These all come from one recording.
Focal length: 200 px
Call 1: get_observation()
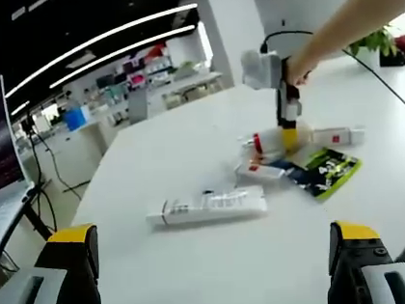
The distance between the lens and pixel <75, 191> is 7.9 feet.
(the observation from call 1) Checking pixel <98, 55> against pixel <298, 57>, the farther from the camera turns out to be pixel <98, 55>.
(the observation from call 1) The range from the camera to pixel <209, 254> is 0.8 feet.
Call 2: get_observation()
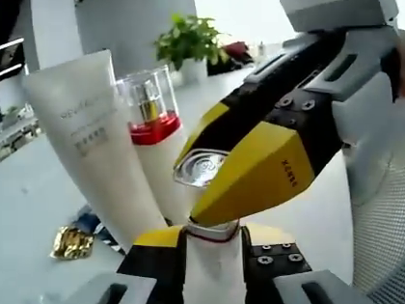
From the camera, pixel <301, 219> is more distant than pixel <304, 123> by 0.4 feet.
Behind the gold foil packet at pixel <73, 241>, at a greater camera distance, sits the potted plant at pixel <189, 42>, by 2.1 feet.
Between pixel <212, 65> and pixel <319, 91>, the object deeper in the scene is pixel <212, 65>.
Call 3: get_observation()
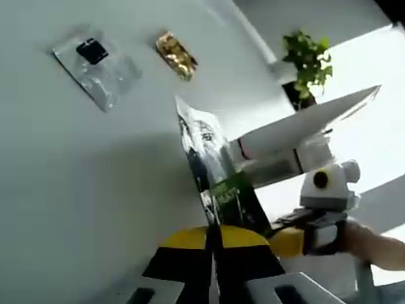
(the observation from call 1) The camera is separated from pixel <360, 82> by 2.0 feet.
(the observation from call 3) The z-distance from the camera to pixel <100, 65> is 0.4 feet.
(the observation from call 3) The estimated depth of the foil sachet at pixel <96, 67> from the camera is 0.4 feet.
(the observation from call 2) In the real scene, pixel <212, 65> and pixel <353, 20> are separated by 3.5 feet, point to point.
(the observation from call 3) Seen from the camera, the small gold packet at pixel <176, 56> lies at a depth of 0.7 feet.
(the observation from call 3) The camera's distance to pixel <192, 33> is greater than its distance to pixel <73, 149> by 0.6 feet.
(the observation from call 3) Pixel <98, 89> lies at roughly 0.4 feet from the camera.
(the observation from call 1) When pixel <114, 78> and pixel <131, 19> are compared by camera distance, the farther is pixel <114, 78>.
